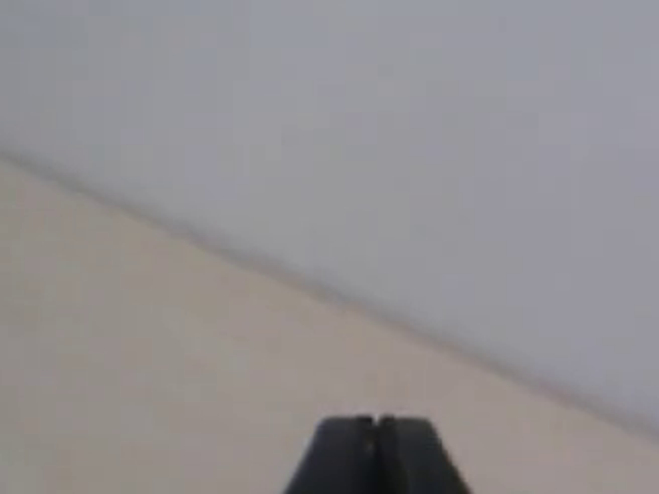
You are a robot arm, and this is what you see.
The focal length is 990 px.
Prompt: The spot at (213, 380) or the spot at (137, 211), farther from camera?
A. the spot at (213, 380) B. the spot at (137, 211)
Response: B. the spot at (137, 211)

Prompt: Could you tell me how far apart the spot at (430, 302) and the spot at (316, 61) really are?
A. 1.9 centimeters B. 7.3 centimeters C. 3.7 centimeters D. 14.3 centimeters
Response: D. 14.3 centimeters

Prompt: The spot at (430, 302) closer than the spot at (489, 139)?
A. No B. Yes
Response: A. No

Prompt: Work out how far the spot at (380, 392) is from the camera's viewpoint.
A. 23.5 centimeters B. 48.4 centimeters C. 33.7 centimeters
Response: B. 48.4 centimeters

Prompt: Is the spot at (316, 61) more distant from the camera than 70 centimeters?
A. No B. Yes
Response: A. No

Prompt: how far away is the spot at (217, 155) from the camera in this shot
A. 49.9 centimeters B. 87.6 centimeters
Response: A. 49.9 centimeters

